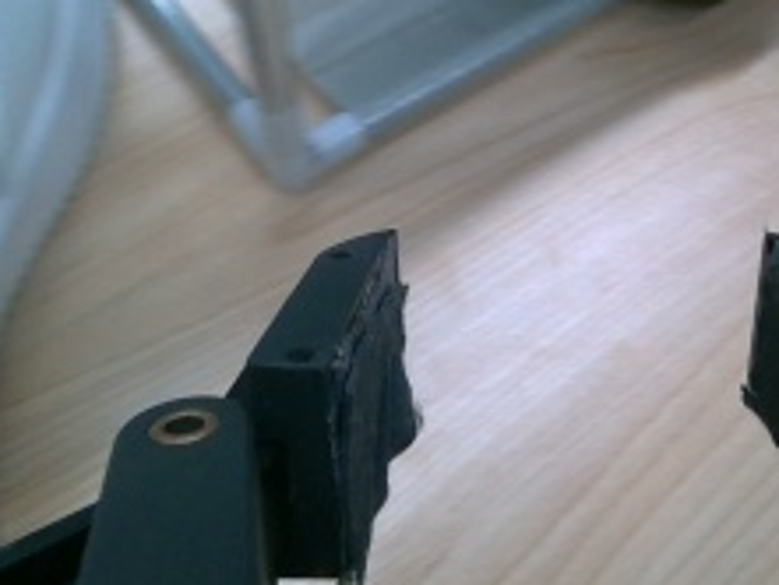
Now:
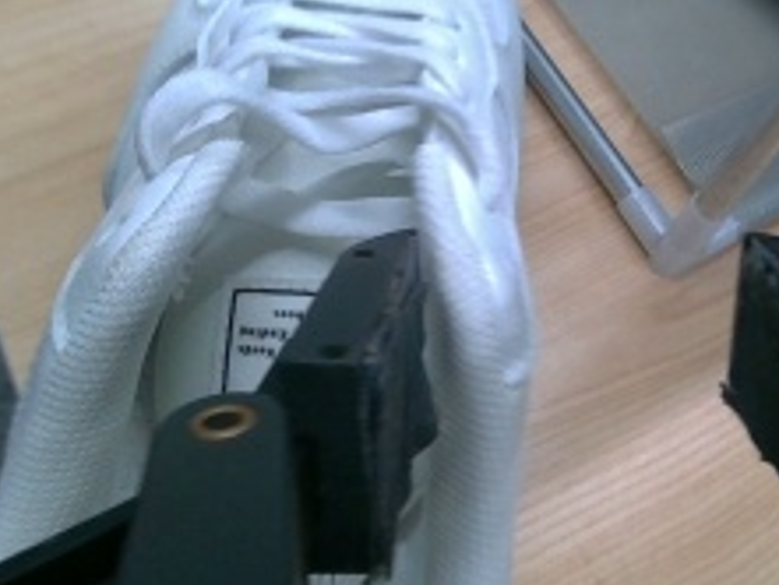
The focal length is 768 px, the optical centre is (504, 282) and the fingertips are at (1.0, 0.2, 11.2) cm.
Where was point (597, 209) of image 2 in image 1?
[214, 133]
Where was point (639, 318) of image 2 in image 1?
[257, 241]
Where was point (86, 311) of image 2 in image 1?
out of view
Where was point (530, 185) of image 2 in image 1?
[128, 117]
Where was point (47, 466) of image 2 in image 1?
out of view
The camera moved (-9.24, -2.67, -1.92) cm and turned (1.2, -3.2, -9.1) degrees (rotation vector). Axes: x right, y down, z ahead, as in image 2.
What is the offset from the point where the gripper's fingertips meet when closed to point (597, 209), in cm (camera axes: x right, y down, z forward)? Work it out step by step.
Same point in image 1: (214, 133)
Lens distortion: small
Corrected for the turn = (214, 133) rotated by (-1.2, 3.2, 9.1) degrees = (288, 113)
Parallax in x = 288 - 597 = -309 px
Pixels from centre = 288 - 504 = -216 px
Depth = (focal length * move right - pixels from centre * move ahead) / parallax = (768 * (-9.24) - (-216) * (-1.92)) / (-309) = (-7096.32 - 414.72) / (-309) = -7511.04 / (-309) = 24.3 cm
Right of the camera = (x - centre x) * depth / focal length = (597 - 504) * 24.3 / 768 = 2.9 cm
Down from the camera = (y - centre y) * depth / focal length = (209 - 282) * 24.3 / 768 = -2.3 cm
Offset = (right, down, depth) - fingertips = (2.9, -2.3, 24.3) - (1.0, 0.2, 11.2) = (1.9, -2.5, 13.1) cm
If I closed now, would that point be between the fingertips? no
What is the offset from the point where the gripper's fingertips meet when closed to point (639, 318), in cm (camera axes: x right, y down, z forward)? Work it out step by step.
Same point in image 1: (257, 241)
Lens distortion: small
Corrected for the turn = (257, 241) rotated by (-1.2, 3.2, 9.1) degrees = (312, 223)
Parallax in x = 312 - 639 = -327 px
Pixels from centre = 312 - 504 = -192 px
Depth = (focal length * move right - pixels from centre * move ahead) / parallax = (768 * (-9.24) - (-192) * (-1.92)) / (-327) = (-7096.32 - 368.64) / (-327) = -7464.96 / (-327) = 22.8 cm
Right of the camera = (x - centre x) * depth / focal length = (639 - 504) * 22.8 / 768 = 4.0 cm
Down from the camera = (y - centre y) * depth / focal length = (318 - 282) * 22.8 / 768 = 1.1 cm
Offset = (right, down, depth) - fingertips = (4.0, 1.1, 22.8) - (1.0, 0.2, 11.2) = (3.0, 0.9, 11.6) cm
If I closed now, would that point be between the fingertips? no
